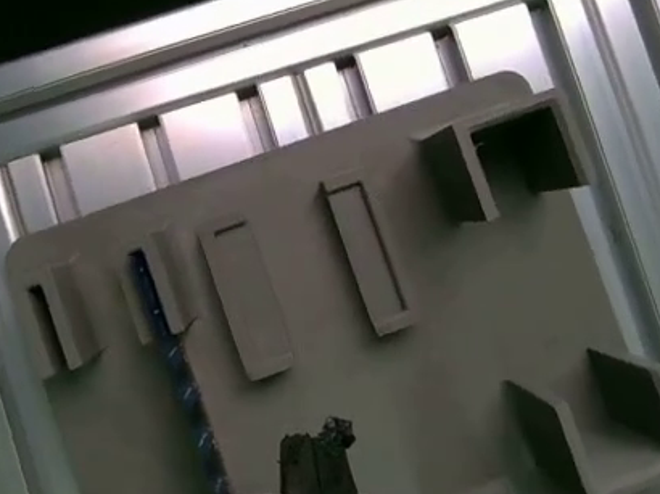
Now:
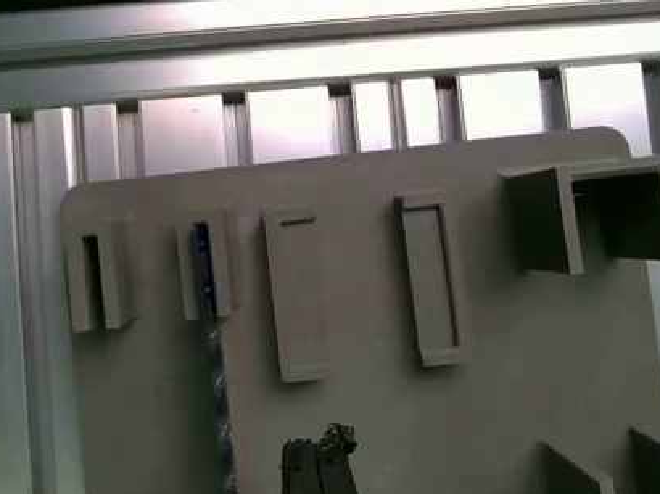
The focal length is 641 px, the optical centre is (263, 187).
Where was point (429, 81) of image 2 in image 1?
[329, 65]
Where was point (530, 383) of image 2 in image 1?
[485, 329]
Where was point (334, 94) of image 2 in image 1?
[243, 97]
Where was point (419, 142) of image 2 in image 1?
[332, 125]
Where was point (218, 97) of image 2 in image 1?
[133, 125]
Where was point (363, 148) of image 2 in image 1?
[280, 143]
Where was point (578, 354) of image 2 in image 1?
[524, 291]
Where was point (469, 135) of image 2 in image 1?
[378, 108]
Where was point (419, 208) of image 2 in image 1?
[342, 188]
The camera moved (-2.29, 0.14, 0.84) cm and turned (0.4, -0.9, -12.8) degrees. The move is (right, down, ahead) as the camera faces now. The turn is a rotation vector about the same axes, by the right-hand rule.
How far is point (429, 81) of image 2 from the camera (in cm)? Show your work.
Same point in image 1: (329, 65)
Lens distortion: small
Without the rotation = (329, 65) rotated by (-0.4, 0.9, 12.8) degrees = (364, 88)
Parallax in x = 364 − 429 = -65 px
Pixels from centre = 364 − 263 = 101 px
Depth = (focal length × move right − pixels from centre × move ahead) / parallax = (641 × (-2.29) − 101 × 0.84) / (-65) = (-1467.89 − 84.84) / (-65) = -1552.73 / (-65) = 23.9 cm
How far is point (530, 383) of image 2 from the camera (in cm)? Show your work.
Same point in image 1: (485, 329)
Lens distortion: small
Without the rotation = (485, 329) rotated by (-0.4, 0.9, 12.8) degrees = (459, 382)
Parallax in x = 459 − 530 = -71 px
Pixels from centre = 459 − 263 = 196 px
Depth = (focal length × move right − pixels from centre × move ahead) / parallax = (641 × (-2.29) − 196 × 0.84) / (-71) = (-1467.89 − 164.64) / (-71) = -1632.53 / (-71) = 23.0 cm
